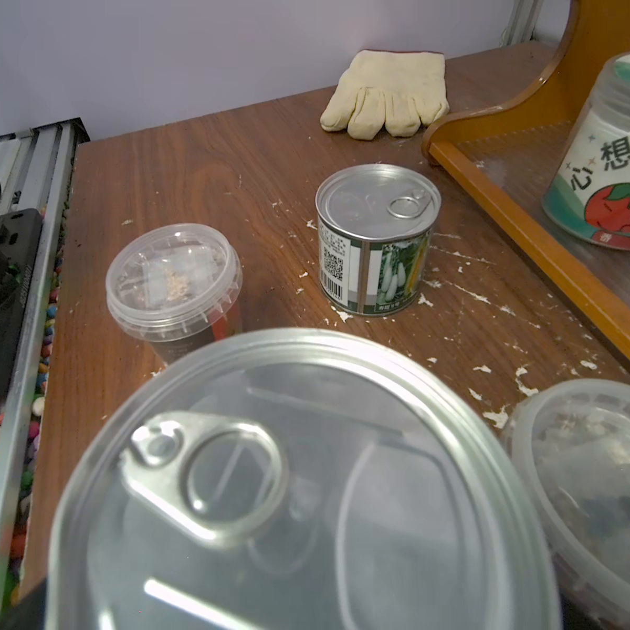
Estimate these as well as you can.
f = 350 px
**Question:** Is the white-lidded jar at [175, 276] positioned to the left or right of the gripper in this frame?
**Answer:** left

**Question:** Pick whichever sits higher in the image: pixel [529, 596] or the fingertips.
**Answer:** the fingertips

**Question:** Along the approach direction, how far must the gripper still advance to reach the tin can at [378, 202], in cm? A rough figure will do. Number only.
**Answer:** 15

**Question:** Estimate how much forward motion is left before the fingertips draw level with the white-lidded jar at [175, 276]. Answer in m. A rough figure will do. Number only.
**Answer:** 0.11

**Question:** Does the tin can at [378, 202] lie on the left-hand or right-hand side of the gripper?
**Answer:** right

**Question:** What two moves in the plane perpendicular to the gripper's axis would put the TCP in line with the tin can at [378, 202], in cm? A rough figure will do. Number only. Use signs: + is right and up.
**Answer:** 5, 5

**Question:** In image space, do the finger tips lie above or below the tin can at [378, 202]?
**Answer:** below

